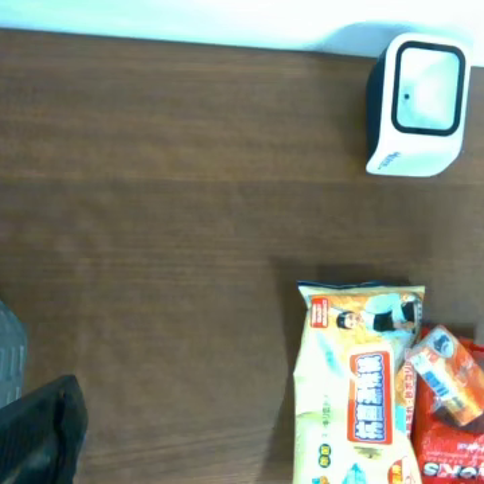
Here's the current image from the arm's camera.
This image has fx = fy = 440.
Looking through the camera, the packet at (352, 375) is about 41.3 centimeters away.
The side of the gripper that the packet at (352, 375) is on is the right.
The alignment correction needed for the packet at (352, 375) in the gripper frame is 4.6 centimeters to the right and 22.2 centimeters down.
